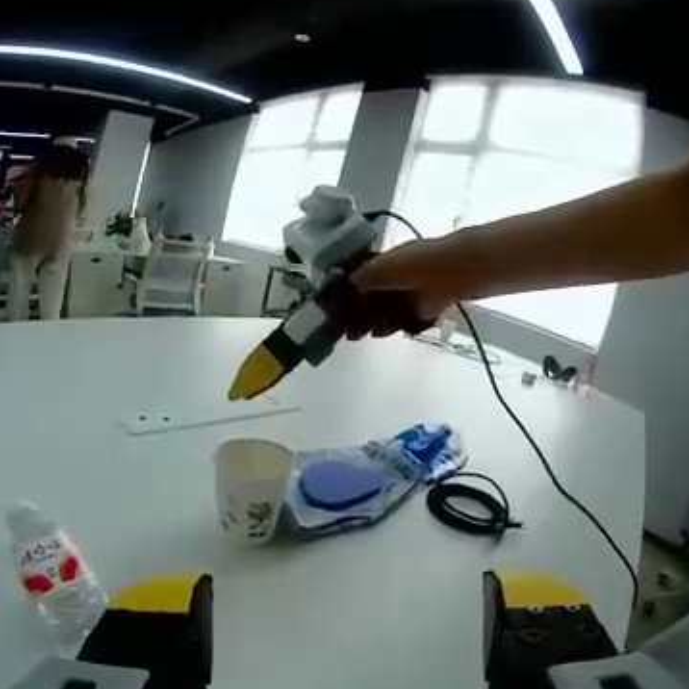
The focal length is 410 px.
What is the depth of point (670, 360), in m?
1.756
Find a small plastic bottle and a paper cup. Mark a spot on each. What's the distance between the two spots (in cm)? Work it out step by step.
Small plastic bottle: pixel (52, 570), depth: about 18.4 cm
Paper cup: pixel (249, 484), depth: about 31.0 cm
Difference across the image: about 11.0 cm
Depth difference = 31.0 - 18.4 = 12.6 cm
Straight-line distance = sqrt(difference across the image^2 + depth difference^2) = sqrt(11.0^2 + 12.6^2) = 16.7 cm
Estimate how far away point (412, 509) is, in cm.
46.0
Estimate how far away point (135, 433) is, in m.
0.459
